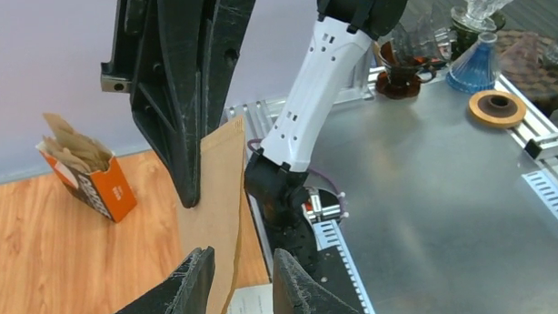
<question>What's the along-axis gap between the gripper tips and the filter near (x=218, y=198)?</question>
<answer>Around 4.4 cm to go.</answer>
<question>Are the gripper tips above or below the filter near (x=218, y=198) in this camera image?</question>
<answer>In the camera image, the gripper tips are below the filter near (x=218, y=198).</answer>
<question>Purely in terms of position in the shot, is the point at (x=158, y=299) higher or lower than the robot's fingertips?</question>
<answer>In the shot, the point at (x=158, y=299) appears lower than the robot's fingertips.</answer>
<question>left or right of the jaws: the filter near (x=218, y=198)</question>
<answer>The filter near (x=218, y=198)? left.</answer>
